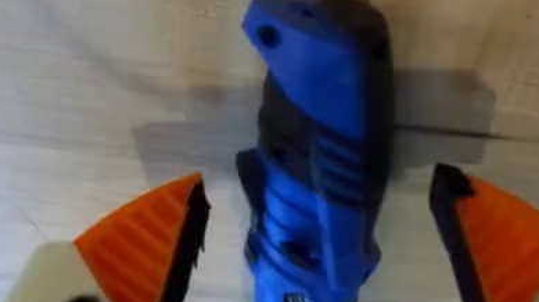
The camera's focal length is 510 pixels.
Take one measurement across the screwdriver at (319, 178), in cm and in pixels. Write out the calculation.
Actual size ≈ 6.1 cm
Edges: (239, 175), (386, 182)
Size in the image = √((386 − 239)² + (182 − 175)²) = 147 px
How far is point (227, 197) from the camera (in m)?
0.232
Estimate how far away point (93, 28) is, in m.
0.188
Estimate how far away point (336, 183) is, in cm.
18.0
